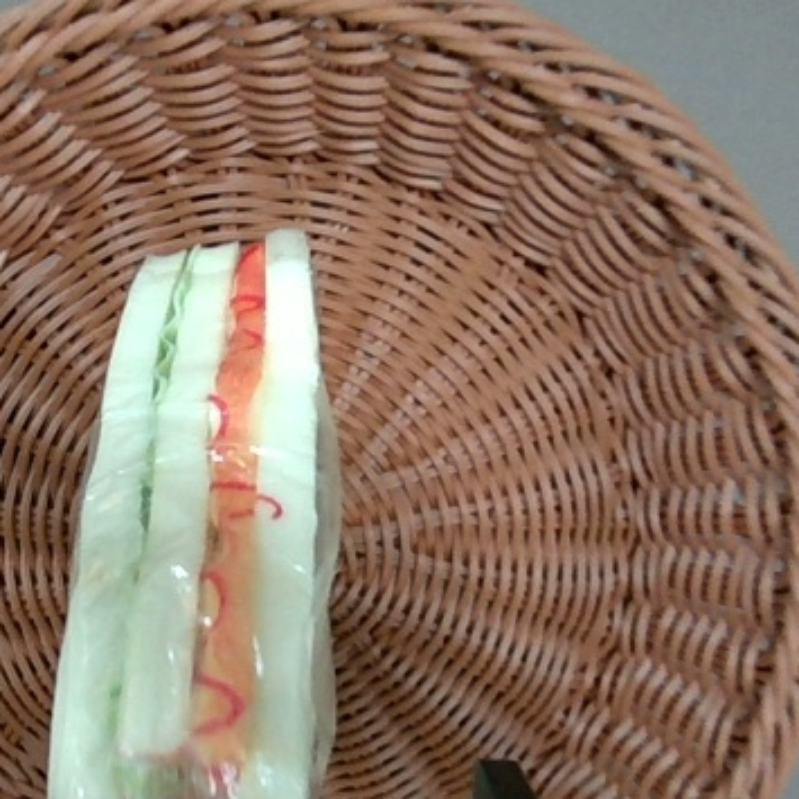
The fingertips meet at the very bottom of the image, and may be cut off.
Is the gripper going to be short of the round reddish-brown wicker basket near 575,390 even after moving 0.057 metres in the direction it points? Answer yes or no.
yes
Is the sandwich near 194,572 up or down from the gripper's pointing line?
It's up.
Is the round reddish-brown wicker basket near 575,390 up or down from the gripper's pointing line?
Shift up.
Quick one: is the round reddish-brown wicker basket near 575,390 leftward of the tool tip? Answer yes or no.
no
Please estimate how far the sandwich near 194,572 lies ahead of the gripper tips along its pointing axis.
0.9 centimetres in the pointing direction.
